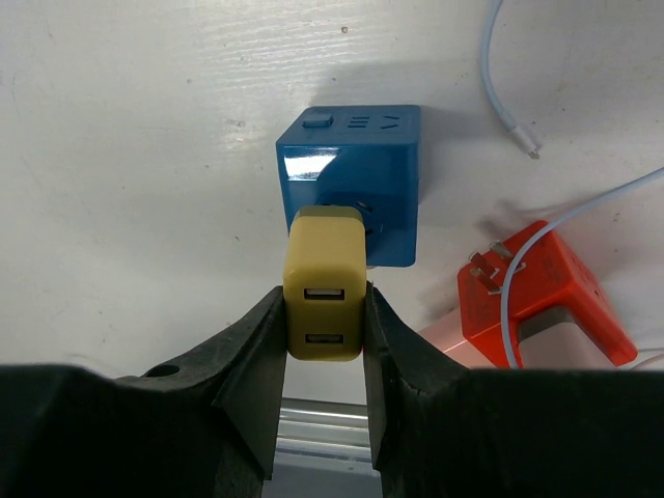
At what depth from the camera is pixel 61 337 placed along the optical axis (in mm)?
366

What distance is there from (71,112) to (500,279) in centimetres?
26.4

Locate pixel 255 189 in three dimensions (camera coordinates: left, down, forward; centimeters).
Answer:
(5.1, -3.5, 24.6)

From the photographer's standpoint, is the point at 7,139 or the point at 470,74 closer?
the point at 470,74

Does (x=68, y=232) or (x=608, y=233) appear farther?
(x=68, y=232)

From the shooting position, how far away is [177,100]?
22.4cm

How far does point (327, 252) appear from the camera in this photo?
0.131 meters

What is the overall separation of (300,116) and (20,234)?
0.830ft

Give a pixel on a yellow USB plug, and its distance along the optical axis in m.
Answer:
(325, 296), 0.129 m

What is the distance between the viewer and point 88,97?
23.2 centimetres

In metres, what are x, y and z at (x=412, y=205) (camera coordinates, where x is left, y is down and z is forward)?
(-0.030, -0.017, 0.169)

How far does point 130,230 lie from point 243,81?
141 mm

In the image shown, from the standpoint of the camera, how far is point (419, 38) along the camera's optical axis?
0.613 ft

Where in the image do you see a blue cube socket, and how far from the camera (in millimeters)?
(353,176), 165 millimeters

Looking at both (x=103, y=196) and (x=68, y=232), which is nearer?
(x=103, y=196)

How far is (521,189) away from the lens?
21.7cm

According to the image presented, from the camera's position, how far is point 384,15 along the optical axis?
7.25 inches

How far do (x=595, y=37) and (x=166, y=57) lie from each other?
0.206 meters

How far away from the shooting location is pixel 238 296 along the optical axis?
29.8 centimetres
